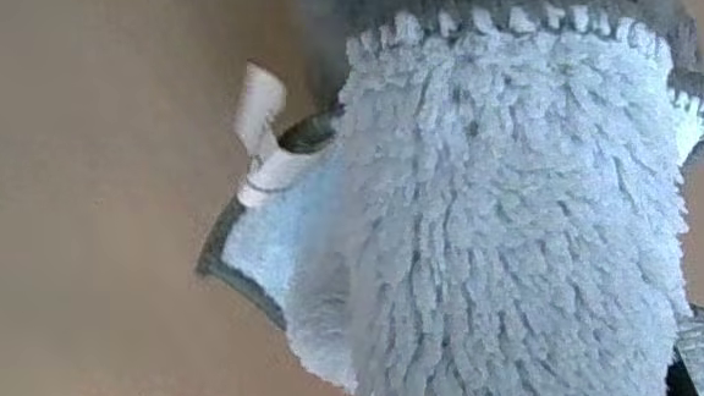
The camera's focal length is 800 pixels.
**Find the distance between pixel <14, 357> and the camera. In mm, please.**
The depth is 250 millimeters.

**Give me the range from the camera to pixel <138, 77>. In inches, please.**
9.5 inches or so.

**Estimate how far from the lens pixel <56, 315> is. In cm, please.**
It's 24.7 centimeters away.

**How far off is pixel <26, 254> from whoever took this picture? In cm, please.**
About 24.4 centimeters.

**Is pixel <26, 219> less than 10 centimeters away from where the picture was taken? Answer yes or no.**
no

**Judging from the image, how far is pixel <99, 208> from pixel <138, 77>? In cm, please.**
The distance is about 3.9 centimeters.

